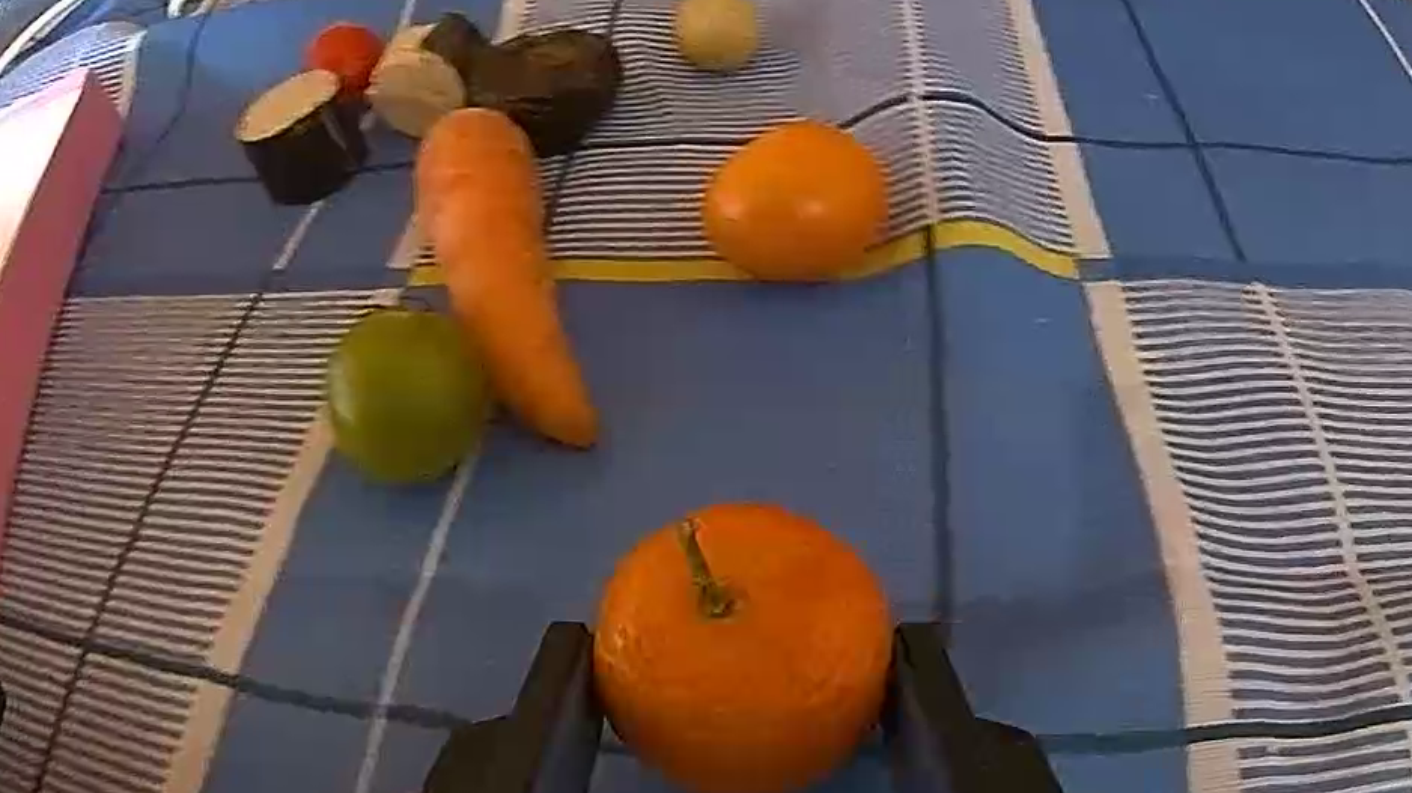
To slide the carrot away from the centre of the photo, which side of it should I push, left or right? right
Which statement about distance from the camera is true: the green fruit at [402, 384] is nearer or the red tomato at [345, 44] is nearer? the green fruit is nearer
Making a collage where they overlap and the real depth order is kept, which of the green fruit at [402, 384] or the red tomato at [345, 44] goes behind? the red tomato
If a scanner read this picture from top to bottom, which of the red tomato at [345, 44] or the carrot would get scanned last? the carrot
